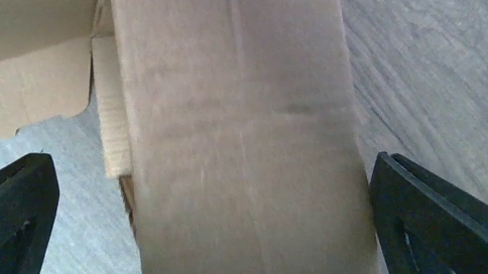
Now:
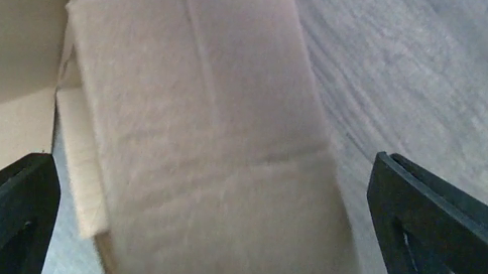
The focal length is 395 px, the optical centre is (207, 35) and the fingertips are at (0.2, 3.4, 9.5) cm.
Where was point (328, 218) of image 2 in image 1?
[345, 172]
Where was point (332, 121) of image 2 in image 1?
[356, 95]
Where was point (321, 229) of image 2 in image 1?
[336, 181]
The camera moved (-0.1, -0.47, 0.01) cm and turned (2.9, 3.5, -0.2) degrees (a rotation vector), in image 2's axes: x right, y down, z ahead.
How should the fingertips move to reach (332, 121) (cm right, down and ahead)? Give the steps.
Match in image 1: (356, 95)
Lens distortion: small
With the camera's turn undone = (356, 95) rotated by (-2.9, -3.5, 0.2) degrees = (330, 115)
Parallax in y = 115 - 121 = -6 px, too small to triangulate
Estimated depth ≈ 30.2 cm
Right of the camera = (x - centre x) × depth / focal length = (332 - 207) × 30.2 / 395 = 9.6 cm
Down from the camera = (y - centre y) × depth / focal length = (121 - 35) × 30.2 / 395 = 6.6 cm
Offset = (right, down, depth) - fingertips = (9.6, 6.6, 30.2) - (0.2, 3.4, 9.5) = (9.4, 3.2, 20.7) cm
Would the fingertips close on that exact spot? no
